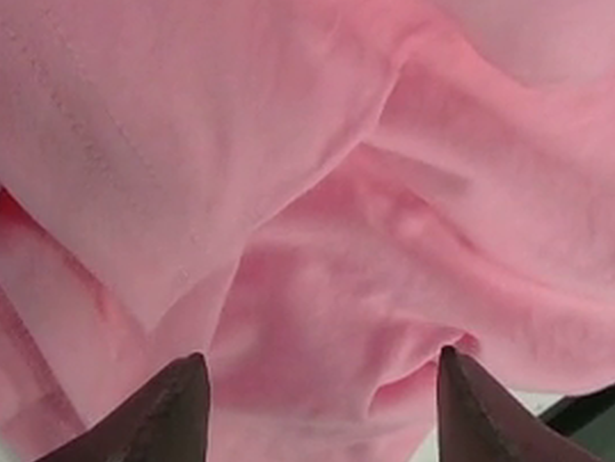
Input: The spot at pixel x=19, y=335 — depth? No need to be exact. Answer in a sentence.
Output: The spot at pixel x=19, y=335 sits about 18 cm away.
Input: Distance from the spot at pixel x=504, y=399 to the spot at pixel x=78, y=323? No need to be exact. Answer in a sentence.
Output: They're about 9 cm apart.
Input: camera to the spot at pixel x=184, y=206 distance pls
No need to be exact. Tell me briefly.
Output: Roughly 17 cm.
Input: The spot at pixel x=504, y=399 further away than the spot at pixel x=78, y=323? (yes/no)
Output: No.
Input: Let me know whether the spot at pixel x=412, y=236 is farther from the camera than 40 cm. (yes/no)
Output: No.
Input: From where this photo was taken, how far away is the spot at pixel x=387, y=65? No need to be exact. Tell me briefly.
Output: Depth: 20 cm.
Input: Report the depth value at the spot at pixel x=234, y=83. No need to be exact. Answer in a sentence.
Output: It's about 17 cm away.
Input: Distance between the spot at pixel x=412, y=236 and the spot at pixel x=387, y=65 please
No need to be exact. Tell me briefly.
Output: ~5 cm
